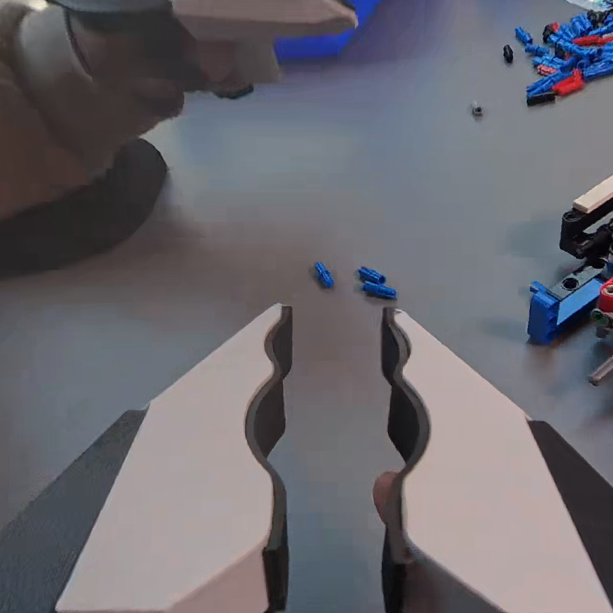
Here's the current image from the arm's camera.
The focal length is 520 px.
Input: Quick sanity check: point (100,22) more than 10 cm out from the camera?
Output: yes
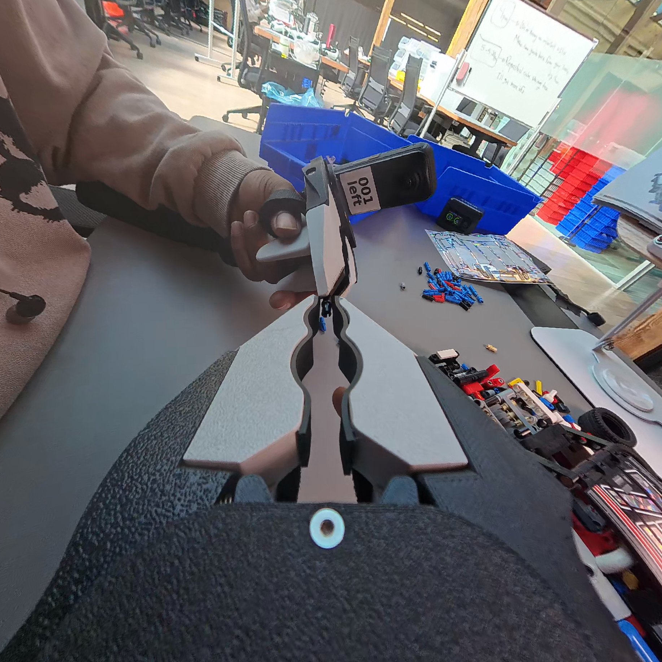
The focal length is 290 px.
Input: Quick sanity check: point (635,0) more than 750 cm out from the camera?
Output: no
